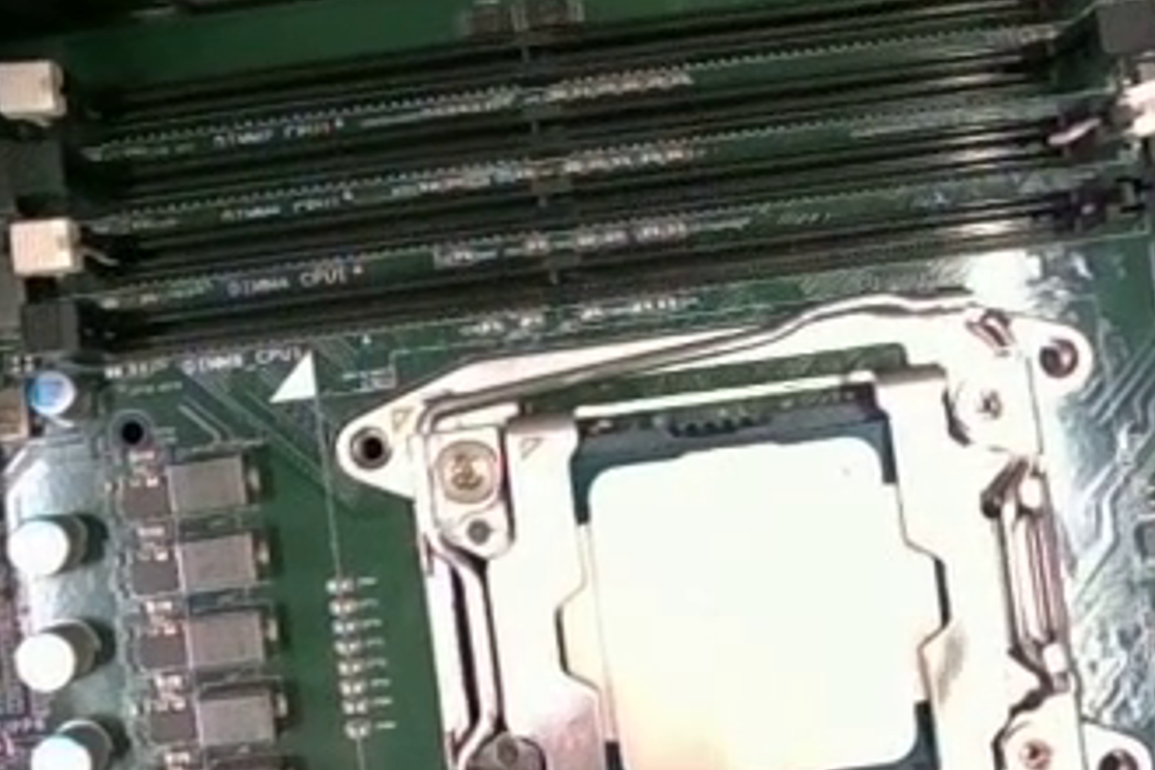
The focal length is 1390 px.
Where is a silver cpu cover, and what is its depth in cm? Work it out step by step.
Location: (750, 558)
Opposite edges: (434, 652), (1058, 562)
Span in pixels = √((1058 − 434)² + (652 − 562)²) = 630 px
True span ≈ 8.3 cm
Depth = focal length × true span / span in pixels = 1390 × 8.3 / 630 = 18.3 cm
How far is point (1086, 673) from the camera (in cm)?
18.6
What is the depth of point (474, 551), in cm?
18.4
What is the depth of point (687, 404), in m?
0.184
